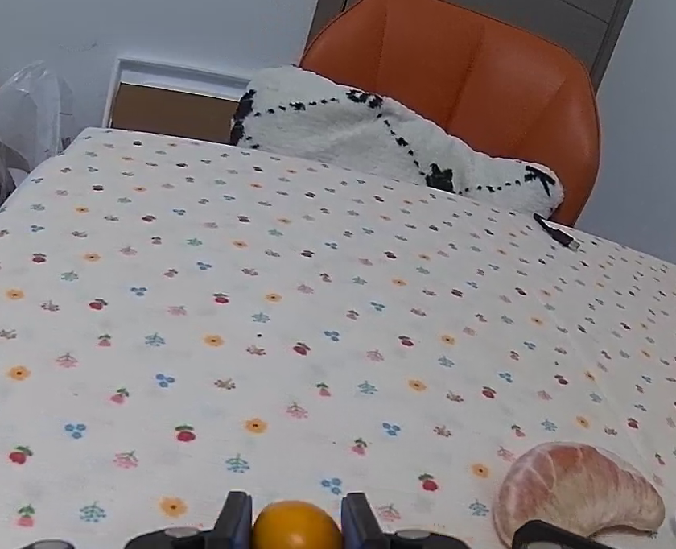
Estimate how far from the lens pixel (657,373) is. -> Roughly 335 mm
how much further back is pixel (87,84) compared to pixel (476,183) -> Roughly 657 mm
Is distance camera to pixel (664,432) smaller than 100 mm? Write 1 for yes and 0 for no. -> 0
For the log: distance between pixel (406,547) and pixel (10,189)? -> Roughly 1512 mm
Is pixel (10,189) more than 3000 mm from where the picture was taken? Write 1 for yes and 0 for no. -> 0
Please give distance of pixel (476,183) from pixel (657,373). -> Roughly 509 mm
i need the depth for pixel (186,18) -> Roughly 1436 mm
